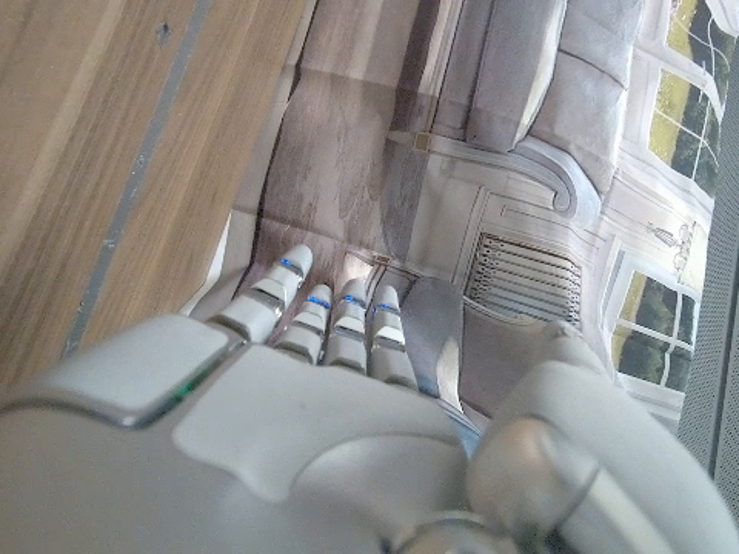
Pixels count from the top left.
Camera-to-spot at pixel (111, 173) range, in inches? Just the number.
9.9
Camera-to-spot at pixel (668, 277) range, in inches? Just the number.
22.7
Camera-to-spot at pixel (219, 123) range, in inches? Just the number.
15.8
